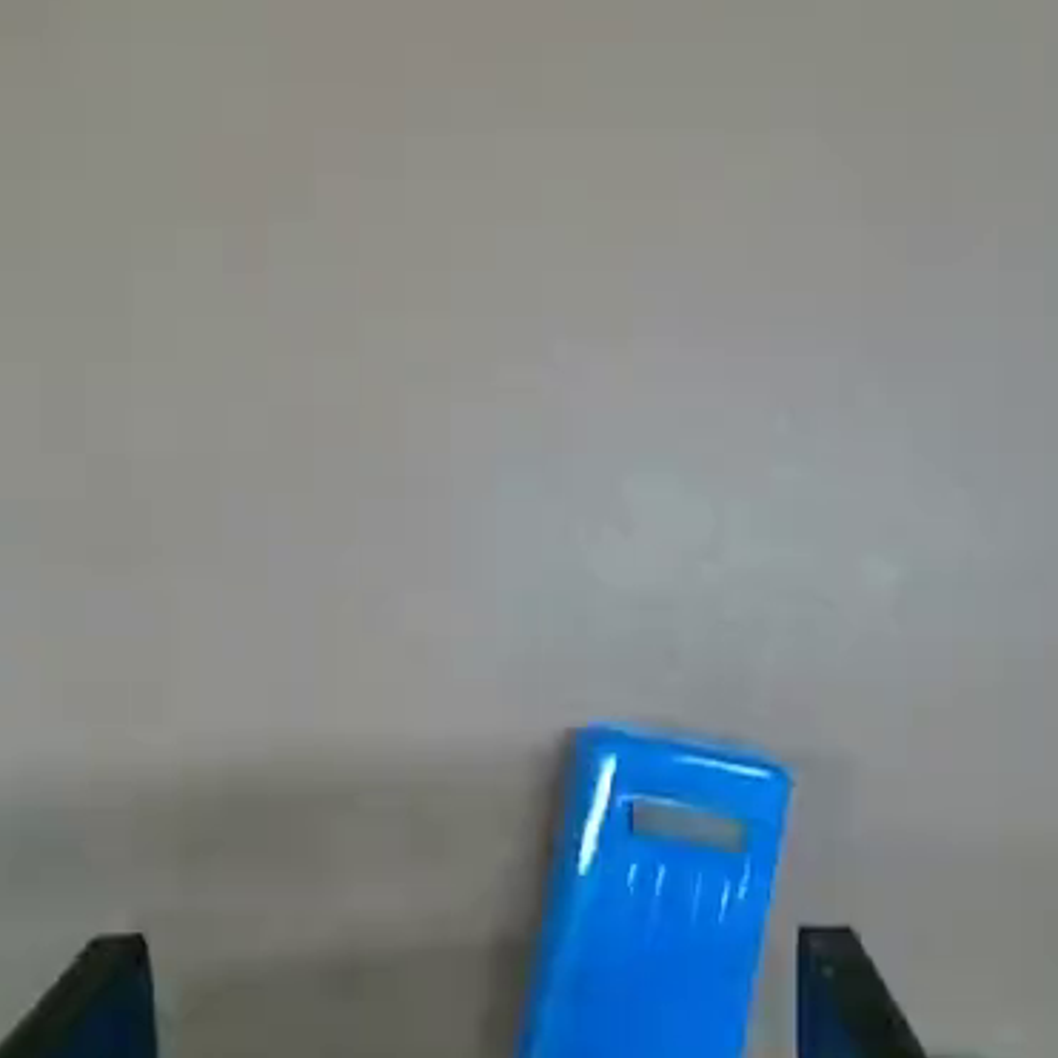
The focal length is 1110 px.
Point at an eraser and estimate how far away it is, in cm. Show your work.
Pixel: (645, 965)
Opposite edges: (533, 946), (755, 985)
Size in pixels = sqrt((755 - 533)^2 + (985 - 946)^2) = 225 px
True size: about 5.5 cm
Distance = focal length * true size / size in pixels = 1110 * 5.5 / 225 = 27.1 cm
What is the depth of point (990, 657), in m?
0.31
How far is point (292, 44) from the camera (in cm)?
32.2
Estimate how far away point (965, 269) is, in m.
0.32
